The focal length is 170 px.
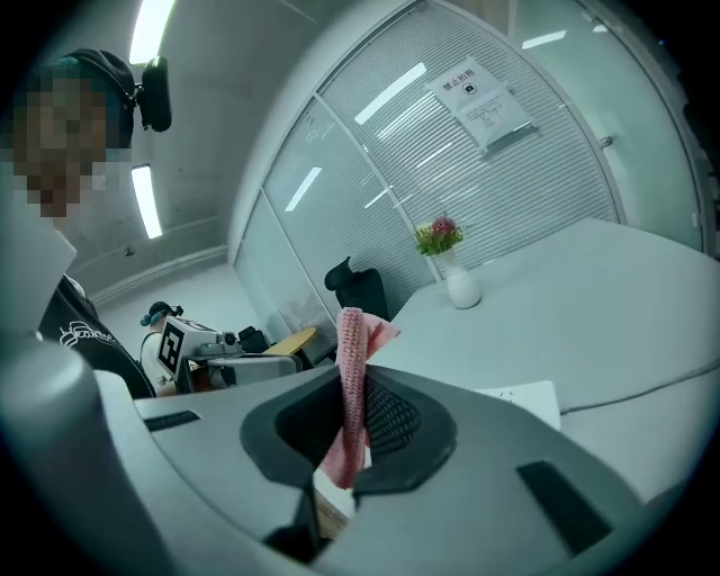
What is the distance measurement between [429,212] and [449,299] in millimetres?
531

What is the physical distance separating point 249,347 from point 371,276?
10.322 feet

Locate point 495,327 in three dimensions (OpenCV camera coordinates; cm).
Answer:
(34.4, 11.0, 34.1)

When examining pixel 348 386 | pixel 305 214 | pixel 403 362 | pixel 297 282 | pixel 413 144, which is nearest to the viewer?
pixel 348 386

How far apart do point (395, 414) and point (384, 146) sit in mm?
1215

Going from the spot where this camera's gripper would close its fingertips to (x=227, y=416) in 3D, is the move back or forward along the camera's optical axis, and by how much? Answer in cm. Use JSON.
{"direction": "back", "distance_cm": 6.5}

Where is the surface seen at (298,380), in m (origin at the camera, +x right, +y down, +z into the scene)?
(-0.030, 0.051, 0.079)

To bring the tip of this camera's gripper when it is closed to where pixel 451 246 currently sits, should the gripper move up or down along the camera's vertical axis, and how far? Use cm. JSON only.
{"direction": "up", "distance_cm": 17.0}

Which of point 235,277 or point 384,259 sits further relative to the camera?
point 235,277

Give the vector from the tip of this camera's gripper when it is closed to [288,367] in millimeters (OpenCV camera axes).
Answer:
(-63, 34, 53)

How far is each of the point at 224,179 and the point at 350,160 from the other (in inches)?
100.88

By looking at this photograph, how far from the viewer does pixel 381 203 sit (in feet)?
3.349

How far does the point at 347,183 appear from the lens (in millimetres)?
1103

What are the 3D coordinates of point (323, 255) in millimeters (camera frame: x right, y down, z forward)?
(-289, -245, 1484)

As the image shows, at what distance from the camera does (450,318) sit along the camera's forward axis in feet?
1.685

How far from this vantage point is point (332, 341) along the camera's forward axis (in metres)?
1.867

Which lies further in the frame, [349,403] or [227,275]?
[227,275]

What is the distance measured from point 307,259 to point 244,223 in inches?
54.74

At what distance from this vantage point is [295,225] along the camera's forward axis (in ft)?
5.115

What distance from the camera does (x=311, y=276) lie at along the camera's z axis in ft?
5.531

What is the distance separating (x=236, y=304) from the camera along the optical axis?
10.122ft

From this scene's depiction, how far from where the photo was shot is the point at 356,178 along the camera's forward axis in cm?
104.9

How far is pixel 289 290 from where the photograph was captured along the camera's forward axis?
2.031 m

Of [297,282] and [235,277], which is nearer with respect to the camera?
[297,282]

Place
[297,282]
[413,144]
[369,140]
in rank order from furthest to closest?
[297,282] > [369,140] > [413,144]

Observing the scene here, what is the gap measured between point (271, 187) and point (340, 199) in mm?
975

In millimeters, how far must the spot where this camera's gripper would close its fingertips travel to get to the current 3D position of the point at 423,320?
595
